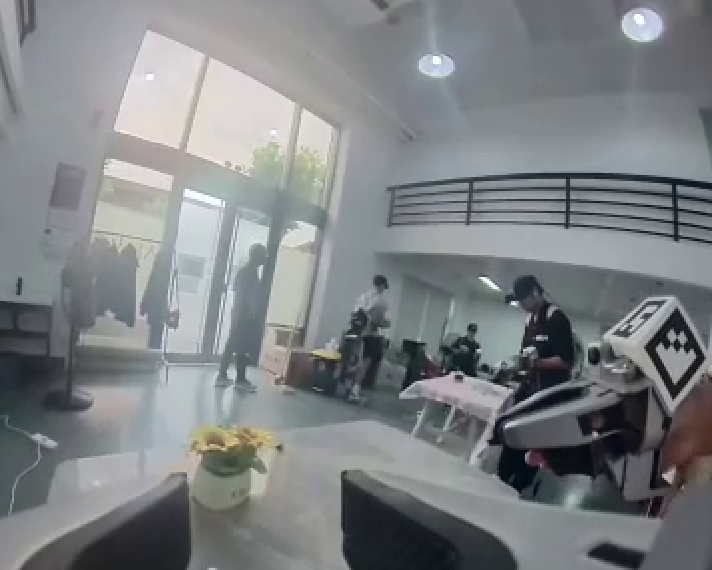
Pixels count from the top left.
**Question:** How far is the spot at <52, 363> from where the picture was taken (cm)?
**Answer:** 193.1 centimetres or so.

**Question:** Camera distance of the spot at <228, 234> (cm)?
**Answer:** About 391.4 centimetres from the camera.

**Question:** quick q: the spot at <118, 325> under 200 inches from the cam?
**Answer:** yes

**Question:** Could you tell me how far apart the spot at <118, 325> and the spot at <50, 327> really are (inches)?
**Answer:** Best guess: 34.5 inches.

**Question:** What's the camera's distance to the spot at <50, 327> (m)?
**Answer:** Somewhere near 1.906 metres.

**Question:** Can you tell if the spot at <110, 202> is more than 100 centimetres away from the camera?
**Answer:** yes

